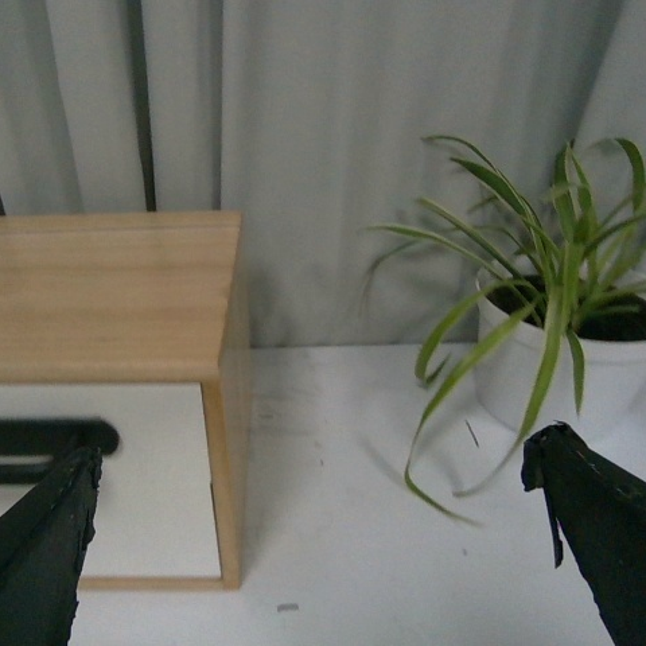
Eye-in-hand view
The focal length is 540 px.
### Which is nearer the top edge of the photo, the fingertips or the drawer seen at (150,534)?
The fingertips

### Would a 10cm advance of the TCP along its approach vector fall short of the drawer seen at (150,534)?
Yes

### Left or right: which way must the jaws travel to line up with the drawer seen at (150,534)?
left

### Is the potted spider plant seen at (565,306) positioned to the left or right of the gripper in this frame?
right

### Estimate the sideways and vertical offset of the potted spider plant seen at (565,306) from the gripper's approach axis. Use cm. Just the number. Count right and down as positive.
25.3, 13.5

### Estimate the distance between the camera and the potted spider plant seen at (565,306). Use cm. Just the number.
44.2

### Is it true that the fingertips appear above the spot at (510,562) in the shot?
Yes

